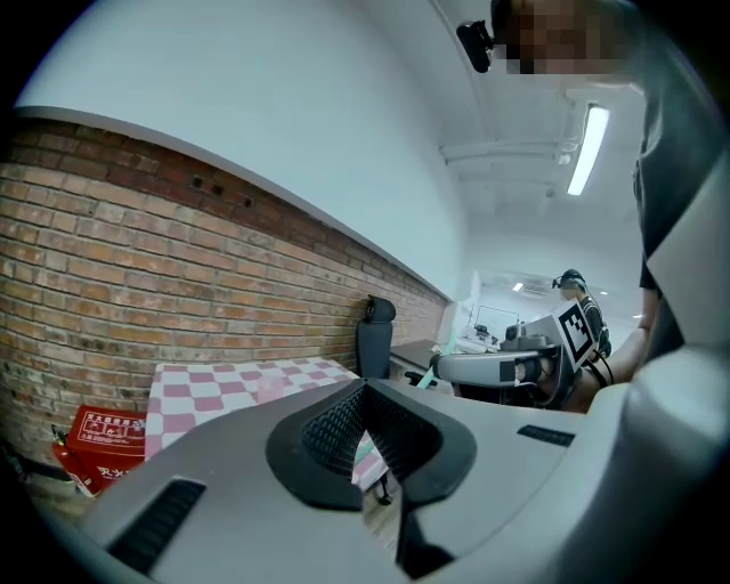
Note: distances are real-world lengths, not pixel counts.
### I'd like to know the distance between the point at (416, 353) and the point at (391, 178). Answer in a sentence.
Taking depth into account, the point at (416, 353) and the point at (391, 178) are 142 centimetres apart.

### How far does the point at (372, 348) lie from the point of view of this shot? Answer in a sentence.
The point at (372, 348) appears at a camera distance of 100 centimetres.

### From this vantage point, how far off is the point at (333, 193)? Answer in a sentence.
Seen from the camera, the point at (333, 193) lies at a depth of 64 centimetres.

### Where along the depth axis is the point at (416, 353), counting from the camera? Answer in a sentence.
Measured from the camera, the point at (416, 353) is 152 centimetres away.

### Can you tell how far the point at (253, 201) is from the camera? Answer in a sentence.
In camera coordinates, the point at (253, 201) has a depth of 54 centimetres.

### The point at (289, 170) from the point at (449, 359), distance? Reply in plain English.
Straight-line distance, the point at (289, 170) to the point at (449, 359): 68 centimetres.

